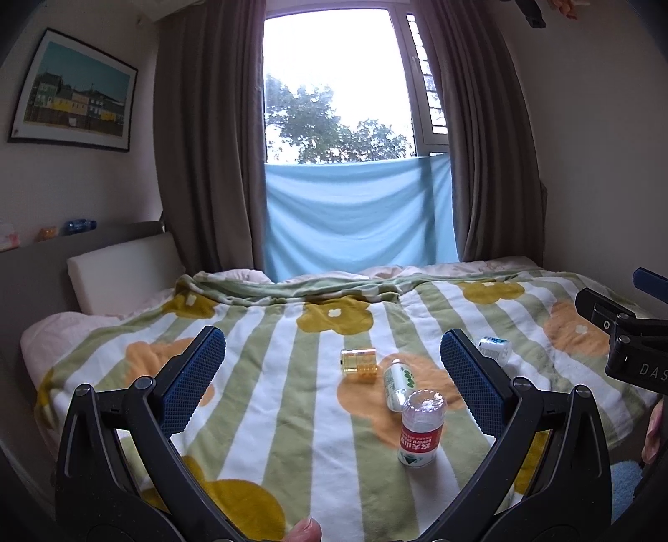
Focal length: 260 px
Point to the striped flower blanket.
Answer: (271, 437)
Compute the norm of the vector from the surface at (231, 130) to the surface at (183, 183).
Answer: 309 mm
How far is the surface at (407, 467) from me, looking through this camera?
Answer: 289 mm
